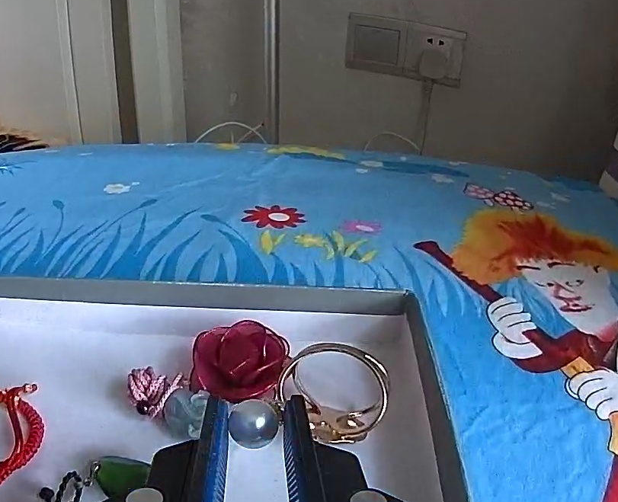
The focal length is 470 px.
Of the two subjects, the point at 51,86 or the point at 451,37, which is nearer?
the point at 451,37

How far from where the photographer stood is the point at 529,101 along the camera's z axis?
25.78 inches

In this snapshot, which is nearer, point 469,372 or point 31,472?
point 31,472

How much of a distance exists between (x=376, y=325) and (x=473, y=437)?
0.07 metres

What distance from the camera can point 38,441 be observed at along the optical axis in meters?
0.15

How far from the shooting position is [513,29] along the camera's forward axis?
60.4 cm

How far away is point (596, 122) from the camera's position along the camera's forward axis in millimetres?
638

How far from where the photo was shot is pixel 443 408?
15.8cm

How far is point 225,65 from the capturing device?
2.390 ft

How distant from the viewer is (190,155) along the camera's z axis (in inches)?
15.74

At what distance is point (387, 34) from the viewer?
654mm

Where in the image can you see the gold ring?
[338,381]

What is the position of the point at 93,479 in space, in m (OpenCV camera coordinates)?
(-0.080, 0.085, 0.148)

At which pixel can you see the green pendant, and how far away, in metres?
(119, 474), 0.146 metres

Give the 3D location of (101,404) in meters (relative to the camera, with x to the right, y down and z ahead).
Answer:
(-0.087, 0.064, 0.177)

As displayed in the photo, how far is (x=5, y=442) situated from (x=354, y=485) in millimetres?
156

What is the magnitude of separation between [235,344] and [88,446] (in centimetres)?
7.4

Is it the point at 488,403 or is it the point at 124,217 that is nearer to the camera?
the point at 488,403

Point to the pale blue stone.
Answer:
[184,405]

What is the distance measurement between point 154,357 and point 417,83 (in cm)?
62.1
